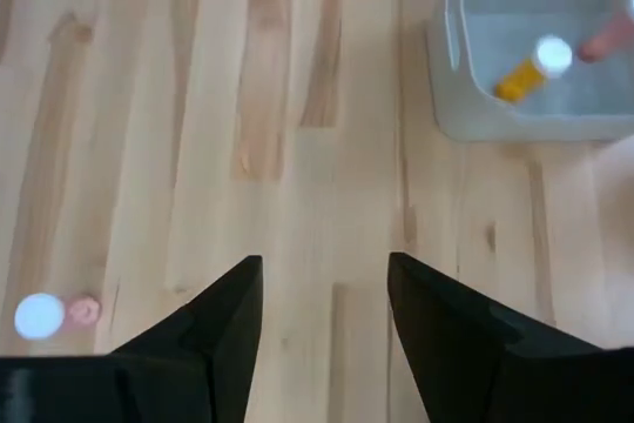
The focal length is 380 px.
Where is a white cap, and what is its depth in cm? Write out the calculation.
Location: (39, 313)
Opposite edges: (39, 294), (39, 338)
Size in the image = 338 - 294 = 44 px
Actual size ~ 2.7 cm
Depth = focal length * actual size / size in the image = 380 * 2.7 / 44 = 23.3 cm
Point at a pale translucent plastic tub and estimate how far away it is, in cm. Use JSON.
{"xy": [611, 99], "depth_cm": 33.1}
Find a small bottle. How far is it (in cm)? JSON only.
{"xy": [546, 66], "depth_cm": 27.3}
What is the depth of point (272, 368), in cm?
28.5
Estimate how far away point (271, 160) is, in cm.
31.8
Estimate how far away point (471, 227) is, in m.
0.310
